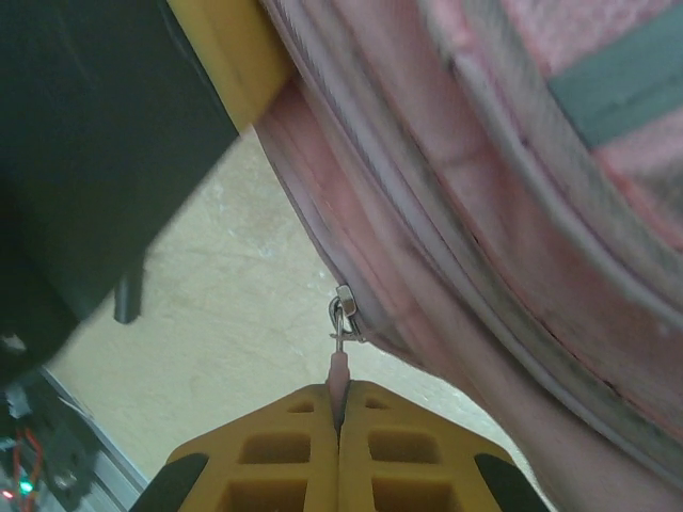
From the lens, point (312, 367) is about 17.9 cm away.
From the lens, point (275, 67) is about 7.8 cm away.
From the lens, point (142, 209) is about 6.1 cm away.
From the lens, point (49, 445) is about 30.0 cm away.
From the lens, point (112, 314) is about 25.0 cm away.
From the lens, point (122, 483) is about 27.3 cm away.
